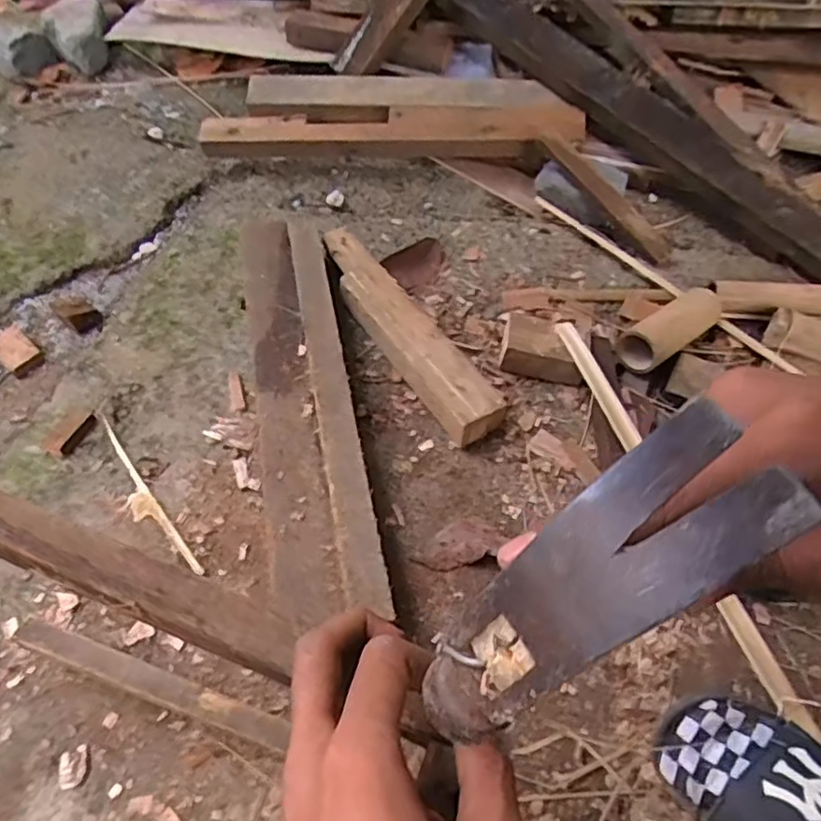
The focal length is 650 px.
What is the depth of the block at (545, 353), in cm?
75.8
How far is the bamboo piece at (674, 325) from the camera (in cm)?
79.1
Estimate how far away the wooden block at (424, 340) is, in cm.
78.0
